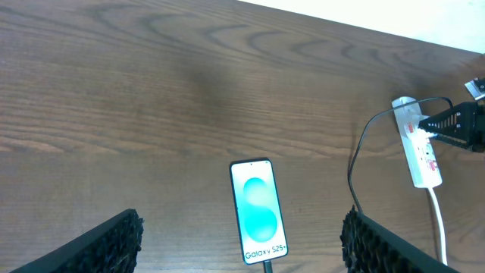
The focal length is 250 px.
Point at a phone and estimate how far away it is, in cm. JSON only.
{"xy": [256, 202], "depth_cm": 40.3}
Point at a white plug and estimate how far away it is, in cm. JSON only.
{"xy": [414, 136], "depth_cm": 52.2}
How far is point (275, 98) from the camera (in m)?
0.49
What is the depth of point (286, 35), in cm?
54.8
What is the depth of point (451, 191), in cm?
55.4
